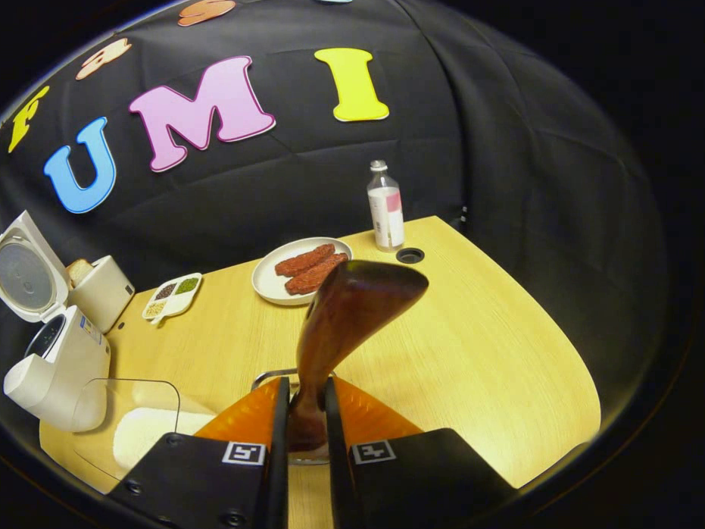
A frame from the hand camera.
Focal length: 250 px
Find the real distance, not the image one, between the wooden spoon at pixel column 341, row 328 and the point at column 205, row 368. I get 328 millimetres.
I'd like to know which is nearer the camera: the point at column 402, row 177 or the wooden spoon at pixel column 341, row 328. The wooden spoon at pixel column 341, row 328 sits closer.
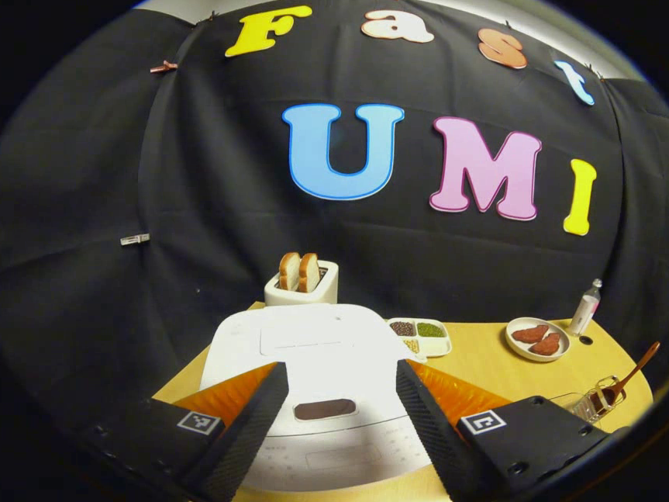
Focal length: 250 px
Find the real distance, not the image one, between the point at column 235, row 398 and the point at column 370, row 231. I get 591 millimetres.
